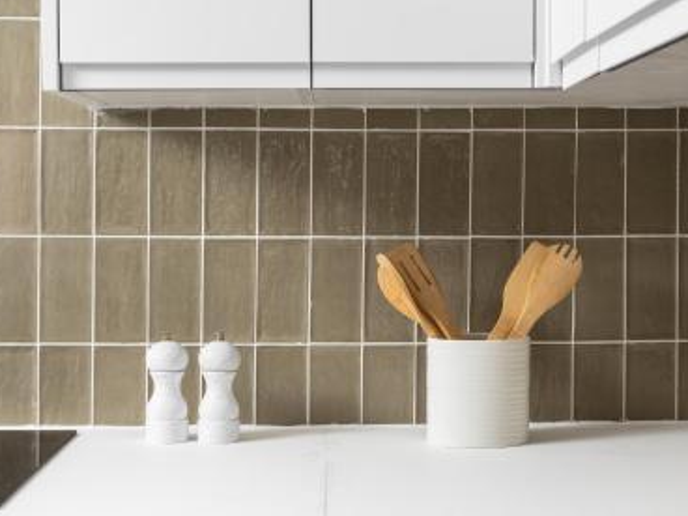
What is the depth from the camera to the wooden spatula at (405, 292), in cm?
160.7
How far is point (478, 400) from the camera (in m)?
1.575
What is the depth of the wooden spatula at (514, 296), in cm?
165.7
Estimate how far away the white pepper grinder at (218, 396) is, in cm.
164.6
